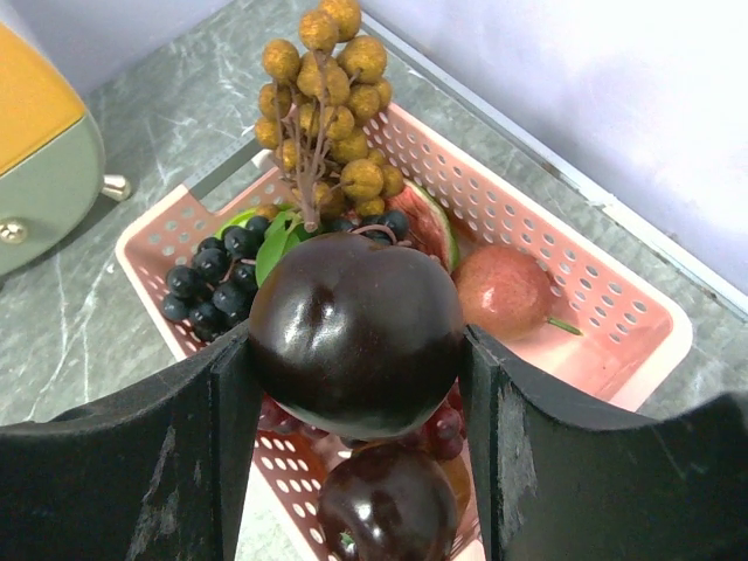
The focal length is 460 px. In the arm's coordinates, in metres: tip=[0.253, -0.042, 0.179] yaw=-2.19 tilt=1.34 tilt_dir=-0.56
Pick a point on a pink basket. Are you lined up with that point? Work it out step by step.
Pink basket: at (637, 338)
Going straight down, the gripper lands at: (373, 329)
Offset right in the image ~ 0.119 m
Offset up in the image ~ 0.032 m
Image right, in the arm's axes = (cos(yaw), sin(yaw)) = (cos(-2.19), sin(-2.19)) = (-0.580, -0.814)
Image up, in the arm's axes = (-sin(yaw), cos(yaw)) = (0.814, -0.580)
Move = offset right * image right + offset up * image up = 0.119 * (-0.580, -0.814) + 0.032 * (0.814, -0.580) = (-0.043, -0.115) m
Goal = tip + move = (0.253, -0.042) + (-0.043, -0.115) = (0.210, -0.157) m
Distance to move = sqrt((-0.043)**2 + (-0.115)**2) = 0.123 m
Lined up (within 0.02 m)? 0.123 >= 0.02, so no
